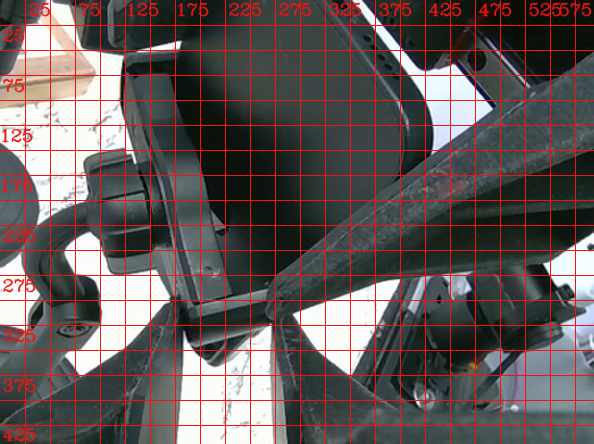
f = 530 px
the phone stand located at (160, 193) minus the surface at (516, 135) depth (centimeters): 4
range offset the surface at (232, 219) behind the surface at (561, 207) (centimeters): 2
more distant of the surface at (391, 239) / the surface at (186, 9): surface at (186, 9)
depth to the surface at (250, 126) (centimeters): 12
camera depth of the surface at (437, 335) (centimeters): 54
